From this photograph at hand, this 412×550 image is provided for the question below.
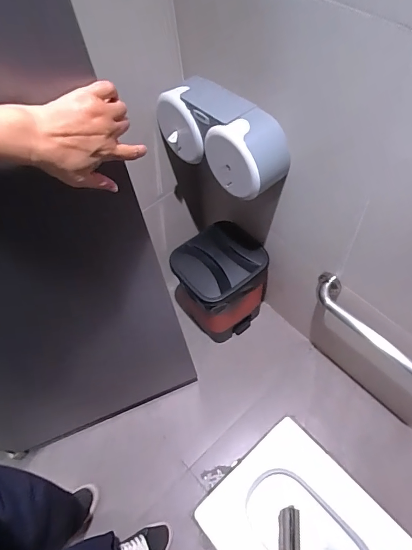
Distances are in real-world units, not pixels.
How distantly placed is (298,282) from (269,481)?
721 mm

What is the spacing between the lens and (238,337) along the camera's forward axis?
140.5 centimetres

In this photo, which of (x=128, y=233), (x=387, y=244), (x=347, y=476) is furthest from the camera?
(x=347, y=476)

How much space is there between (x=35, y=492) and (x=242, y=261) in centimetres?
75.2

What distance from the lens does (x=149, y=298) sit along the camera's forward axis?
3.045ft

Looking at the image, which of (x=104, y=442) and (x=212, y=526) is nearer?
(x=212, y=526)

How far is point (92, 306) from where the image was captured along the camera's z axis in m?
0.915

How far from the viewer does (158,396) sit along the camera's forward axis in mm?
1303

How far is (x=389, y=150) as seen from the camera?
75.3 centimetres

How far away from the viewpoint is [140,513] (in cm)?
110.1

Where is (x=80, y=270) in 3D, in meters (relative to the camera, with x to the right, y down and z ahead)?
(-0.271, -0.009, 0.837)

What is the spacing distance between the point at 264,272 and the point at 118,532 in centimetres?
86.2

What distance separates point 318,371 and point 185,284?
0.555 meters

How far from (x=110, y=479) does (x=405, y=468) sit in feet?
2.946

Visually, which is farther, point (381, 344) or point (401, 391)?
point (401, 391)

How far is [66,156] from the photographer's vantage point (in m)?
0.426

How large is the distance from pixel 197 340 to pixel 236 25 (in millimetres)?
996

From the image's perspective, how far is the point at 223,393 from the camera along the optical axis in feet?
4.288

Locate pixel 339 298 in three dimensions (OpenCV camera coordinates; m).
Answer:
(0.361, 0.065, 0.996)

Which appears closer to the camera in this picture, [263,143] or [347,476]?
[263,143]

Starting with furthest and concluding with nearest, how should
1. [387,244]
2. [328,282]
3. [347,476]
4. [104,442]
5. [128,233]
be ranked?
[104,442]
[347,476]
[328,282]
[387,244]
[128,233]

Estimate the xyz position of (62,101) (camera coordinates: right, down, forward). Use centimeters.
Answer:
(-15.7, -19.1, 42.8)

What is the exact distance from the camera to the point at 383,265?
0.915 meters
